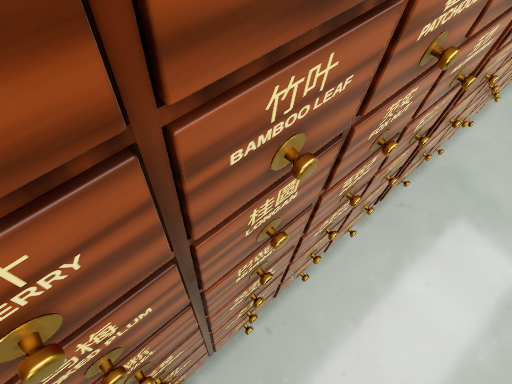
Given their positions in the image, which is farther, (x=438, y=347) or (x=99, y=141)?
(x=438, y=347)

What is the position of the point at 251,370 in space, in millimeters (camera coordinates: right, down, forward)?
(-16, 617, 1231)

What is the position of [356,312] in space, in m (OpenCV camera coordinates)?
(0.383, 0.459, 1.358)

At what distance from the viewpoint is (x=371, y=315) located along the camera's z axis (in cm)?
135.6

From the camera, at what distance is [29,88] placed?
12.0 centimetres

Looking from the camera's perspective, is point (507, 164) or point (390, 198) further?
point (507, 164)

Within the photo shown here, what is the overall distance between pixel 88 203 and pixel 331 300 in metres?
1.315

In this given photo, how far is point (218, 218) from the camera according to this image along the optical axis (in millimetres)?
322

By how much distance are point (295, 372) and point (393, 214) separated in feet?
2.598

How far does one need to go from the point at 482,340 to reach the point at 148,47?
5.290 feet

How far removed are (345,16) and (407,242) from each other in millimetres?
1447

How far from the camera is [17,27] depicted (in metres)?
0.105

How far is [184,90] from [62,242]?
0.341 ft

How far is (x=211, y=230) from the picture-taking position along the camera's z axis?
1.150 feet

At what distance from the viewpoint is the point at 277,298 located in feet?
4.469

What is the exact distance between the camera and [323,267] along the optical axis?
143.9cm

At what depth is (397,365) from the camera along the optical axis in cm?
127.3

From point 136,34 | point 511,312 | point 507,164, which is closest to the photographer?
point 136,34

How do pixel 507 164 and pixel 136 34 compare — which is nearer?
pixel 136 34

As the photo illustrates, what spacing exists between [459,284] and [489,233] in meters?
0.311

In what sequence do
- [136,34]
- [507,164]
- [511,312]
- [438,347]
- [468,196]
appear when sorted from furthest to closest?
[507,164] > [468,196] > [511,312] > [438,347] > [136,34]

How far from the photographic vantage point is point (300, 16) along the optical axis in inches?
7.77

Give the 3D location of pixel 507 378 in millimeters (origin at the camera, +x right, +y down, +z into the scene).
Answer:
(902, 669, 1279)
